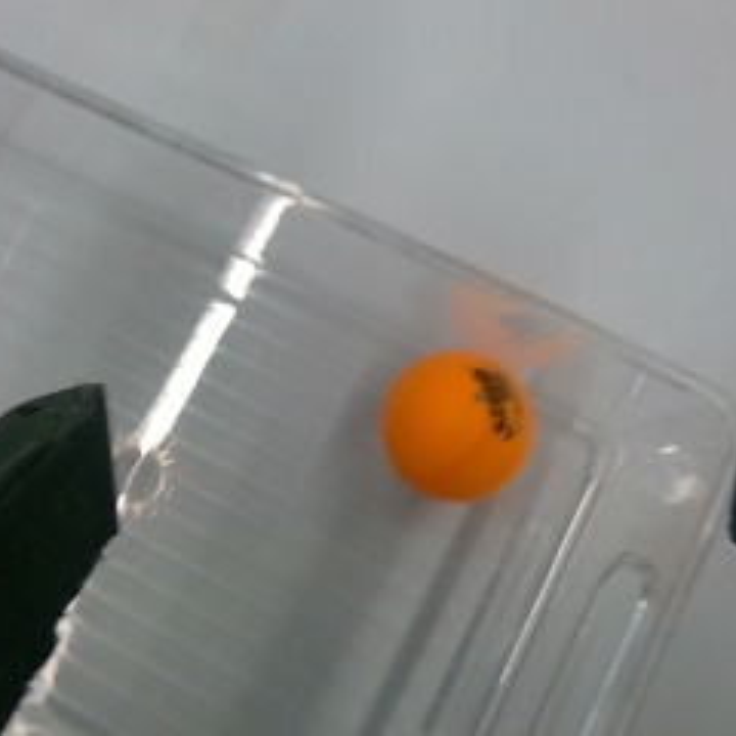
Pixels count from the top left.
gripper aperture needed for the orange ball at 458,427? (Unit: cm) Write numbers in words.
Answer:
Four centimetres
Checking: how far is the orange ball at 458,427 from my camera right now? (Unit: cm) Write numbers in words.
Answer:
Sixteen centimetres
